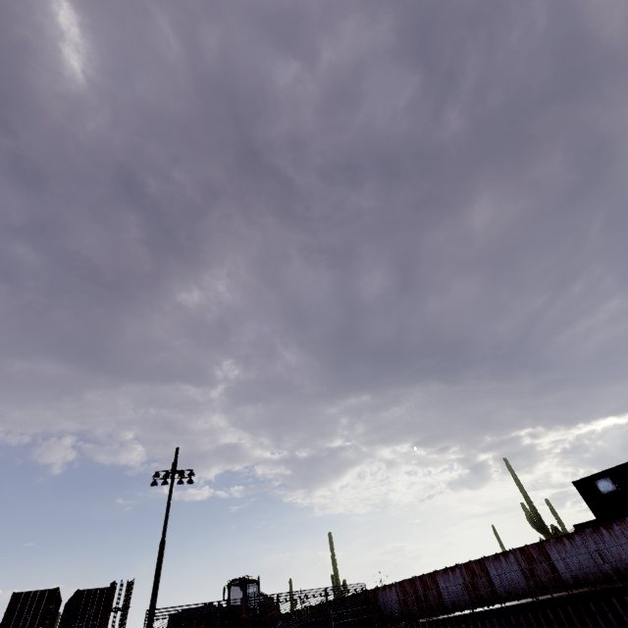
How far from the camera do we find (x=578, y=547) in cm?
1714

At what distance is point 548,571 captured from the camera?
17.8 metres

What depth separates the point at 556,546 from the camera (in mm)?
17828

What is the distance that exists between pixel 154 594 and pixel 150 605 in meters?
0.47

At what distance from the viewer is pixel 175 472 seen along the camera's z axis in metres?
21.4

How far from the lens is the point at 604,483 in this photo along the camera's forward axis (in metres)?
20.7

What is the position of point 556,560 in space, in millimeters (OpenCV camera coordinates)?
(12423, 12624, 16062)

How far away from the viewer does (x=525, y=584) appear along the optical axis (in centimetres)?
1833

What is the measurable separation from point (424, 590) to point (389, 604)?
12.1 feet

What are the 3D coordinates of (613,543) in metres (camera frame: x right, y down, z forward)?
(15.47, 11.82, 16.20)

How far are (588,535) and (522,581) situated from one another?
4783 millimetres

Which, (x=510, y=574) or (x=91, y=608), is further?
(x=91, y=608)

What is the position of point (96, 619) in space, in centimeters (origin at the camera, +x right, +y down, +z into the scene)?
(-1515, 2131, 2189)

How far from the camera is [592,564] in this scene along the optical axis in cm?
1653

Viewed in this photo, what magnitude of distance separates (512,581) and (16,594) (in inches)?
1217

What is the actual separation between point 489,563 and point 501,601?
1805 millimetres

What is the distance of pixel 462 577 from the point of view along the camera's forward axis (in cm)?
2091

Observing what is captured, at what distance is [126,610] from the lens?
7.89 m

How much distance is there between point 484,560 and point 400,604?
26.1ft

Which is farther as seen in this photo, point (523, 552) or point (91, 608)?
point (91, 608)
